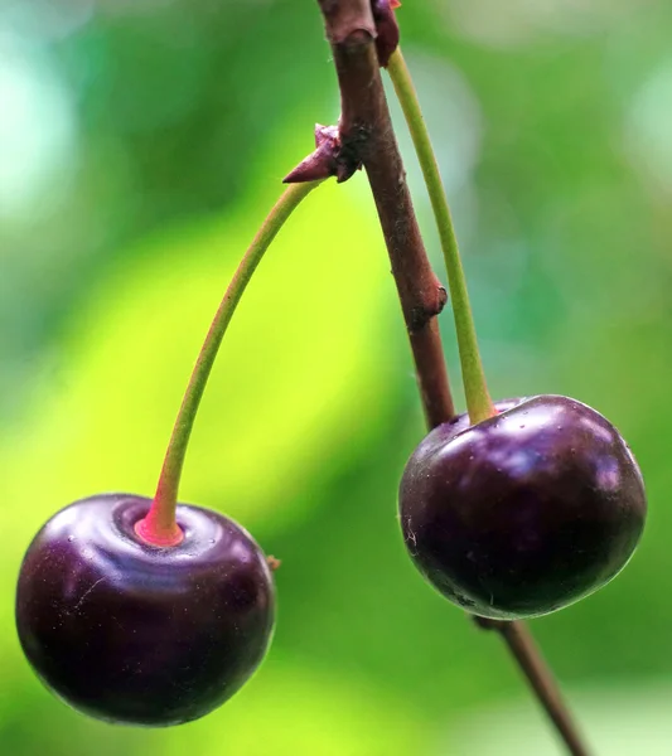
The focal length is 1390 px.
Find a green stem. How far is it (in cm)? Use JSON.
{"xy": [448, 243], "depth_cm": 10.5}
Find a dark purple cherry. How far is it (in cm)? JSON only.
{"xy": [143, 612], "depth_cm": 10.8}
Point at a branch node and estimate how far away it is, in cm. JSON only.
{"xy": [327, 159], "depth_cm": 10.4}
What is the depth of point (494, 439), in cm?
10.2
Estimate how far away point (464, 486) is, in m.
0.102
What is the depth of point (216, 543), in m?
0.115
